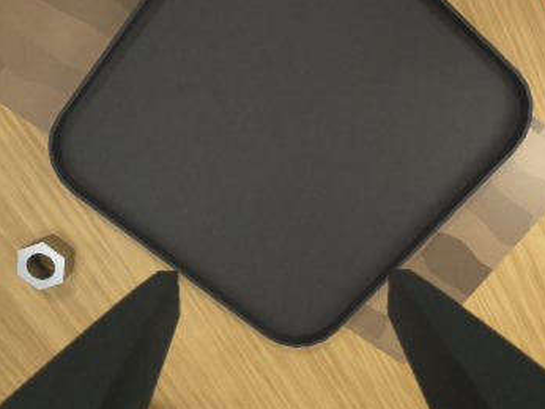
**Question:** How far is the nut near (x=35, y=266) from where the picture was taken?
[A] 39.5 cm [B] 99.5 cm [C] 24.9 cm [D] 62.7 cm
**Answer:** [A] 39.5 cm

**Question:** Estimate how far from the lens point (x=87, y=121) is.
[A] 15.9 cm [B] 24.1 cm [C] 36.5 cm
**Answer:** [C] 36.5 cm

**Question:** Compute the depth of point (x=416, y=236) in camera coordinates.
[A] 39.0 cm [B] 120.0 cm [C] 82.5 cm [D] 56.7 cm
**Answer:** [A] 39.0 cm

**Question:** What's the distance from my viewpoint to the tray near (x=289, y=112)?
[A] 12.0 cm [B] 36.1 cm [C] 20.9 cm [D] 6.9 cm
**Answer:** [B] 36.1 cm

**Question:** does point (x=304, y=236) exceed 20 cm in distance from the camera
[A] No [B] Yes
**Answer:** [B] Yes

**Question:** what is distance of point (x=52, y=110) to the camera
[A] 56.0 cm [B] 36.5 cm
**Answer:** [B] 36.5 cm

**Question:** depth from camera for point (x=451, y=268)
[A] 19.1 cm [B] 40.3 cm [C] 84.8 cm
**Answer:** [B] 40.3 cm

**Question:** Can you estimate how far point (x=416, y=236) is from the tray near (x=289, y=112)?
[A] 3.6 cm [B] 15.4 cm [C] 31.6 cm [D] 7.5 cm
**Answer:** [B] 15.4 cm

